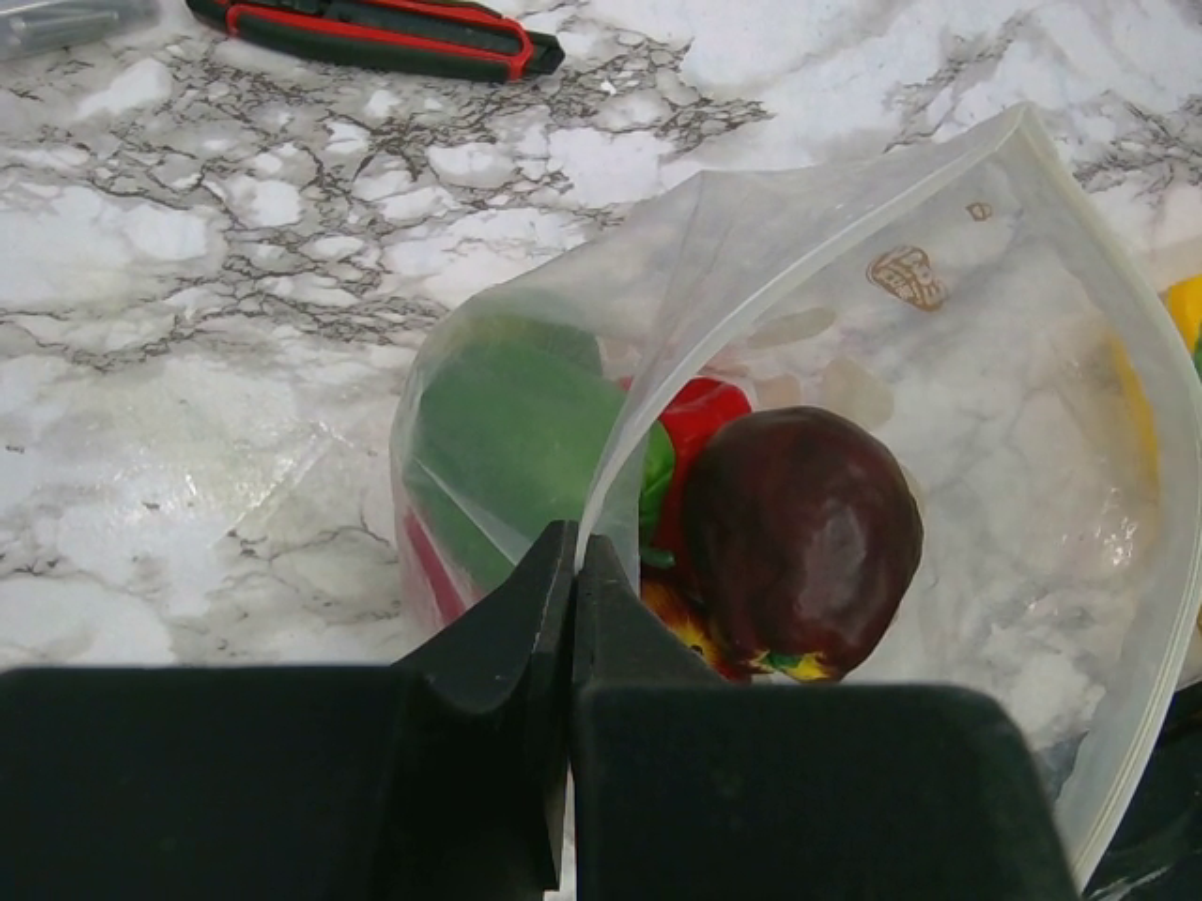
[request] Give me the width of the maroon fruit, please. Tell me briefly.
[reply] 3 inches
